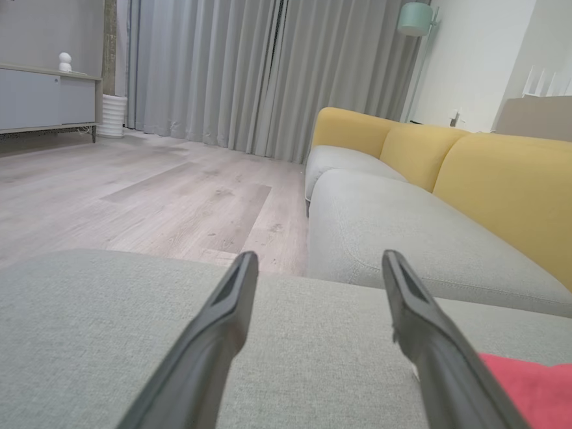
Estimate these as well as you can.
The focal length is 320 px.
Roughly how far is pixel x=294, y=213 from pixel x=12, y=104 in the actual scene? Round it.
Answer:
They're about 167 cm apart.
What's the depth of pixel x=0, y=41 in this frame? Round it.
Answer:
It's about 209 cm away.
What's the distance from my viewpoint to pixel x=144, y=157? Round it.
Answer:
I'd say 255 cm.
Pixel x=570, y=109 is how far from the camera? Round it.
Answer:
Somewhere near 118 cm.
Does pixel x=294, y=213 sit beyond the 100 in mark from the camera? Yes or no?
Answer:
no
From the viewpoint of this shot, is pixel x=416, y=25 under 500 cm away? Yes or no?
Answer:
yes
